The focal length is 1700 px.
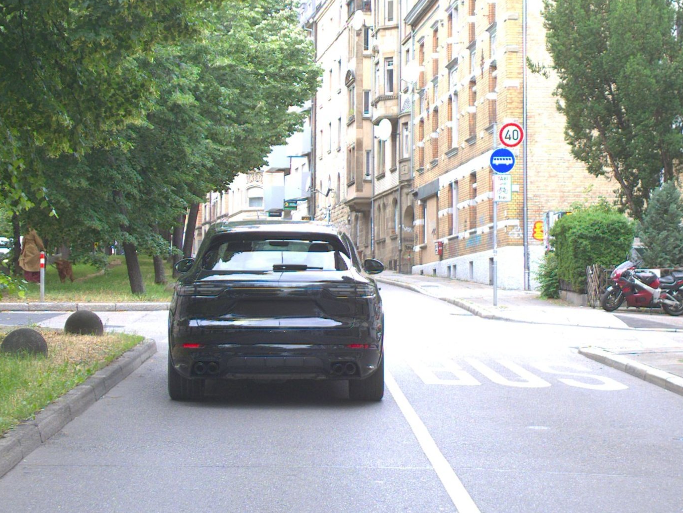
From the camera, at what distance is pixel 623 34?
42.9 m

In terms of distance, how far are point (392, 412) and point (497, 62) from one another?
4361 cm

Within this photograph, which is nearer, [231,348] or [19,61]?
[231,348]

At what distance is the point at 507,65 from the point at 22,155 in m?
37.7

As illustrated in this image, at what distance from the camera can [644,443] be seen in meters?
13.2

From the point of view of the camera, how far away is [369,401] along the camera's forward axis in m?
14.9

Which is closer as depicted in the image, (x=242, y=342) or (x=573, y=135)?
(x=242, y=342)

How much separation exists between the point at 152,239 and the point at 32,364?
2215 centimetres

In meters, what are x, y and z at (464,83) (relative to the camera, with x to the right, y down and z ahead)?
(4.66, -6.45, 64.39)

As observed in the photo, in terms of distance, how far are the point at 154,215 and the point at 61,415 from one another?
2523 centimetres

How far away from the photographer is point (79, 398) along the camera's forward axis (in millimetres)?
14483

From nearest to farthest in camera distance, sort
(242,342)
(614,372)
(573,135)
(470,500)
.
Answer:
(470,500)
(242,342)
(614,372)
(573,135)

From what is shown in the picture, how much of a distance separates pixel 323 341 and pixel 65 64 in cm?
612

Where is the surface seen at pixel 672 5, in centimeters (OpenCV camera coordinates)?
(810, -609, 4180)

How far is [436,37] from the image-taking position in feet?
235

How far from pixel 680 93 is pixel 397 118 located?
37346mm

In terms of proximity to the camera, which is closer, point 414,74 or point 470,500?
point 470,500

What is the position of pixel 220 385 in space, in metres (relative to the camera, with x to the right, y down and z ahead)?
(-1.05, 1.10, 14.68)

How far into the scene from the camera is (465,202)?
64.4m

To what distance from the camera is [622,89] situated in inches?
1703

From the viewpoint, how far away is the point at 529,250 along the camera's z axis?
53.1 meters

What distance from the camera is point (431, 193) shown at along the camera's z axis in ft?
237

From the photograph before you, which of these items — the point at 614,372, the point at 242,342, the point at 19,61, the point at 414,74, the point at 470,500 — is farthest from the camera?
the point at 414,74
